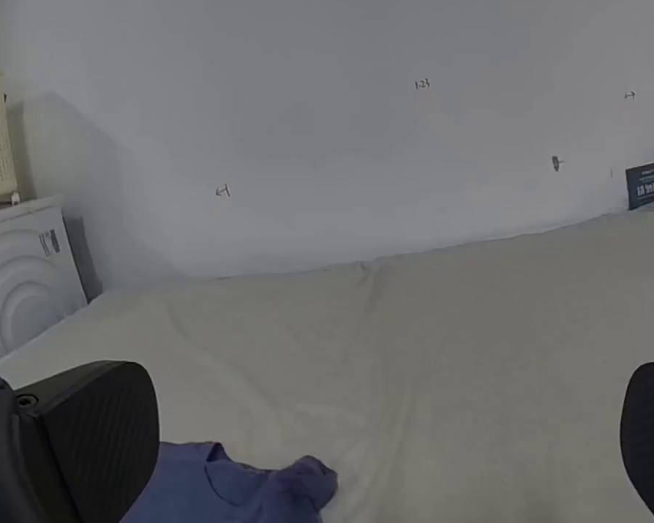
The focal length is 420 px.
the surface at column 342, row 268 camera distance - 44.5 inches
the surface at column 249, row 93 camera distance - 44.7 inches
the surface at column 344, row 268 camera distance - 43.7 inches
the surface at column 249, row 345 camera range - 30.9 inches
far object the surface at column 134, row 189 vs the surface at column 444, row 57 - the surface at column 134, row 189
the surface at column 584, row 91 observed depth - 36.9 inches
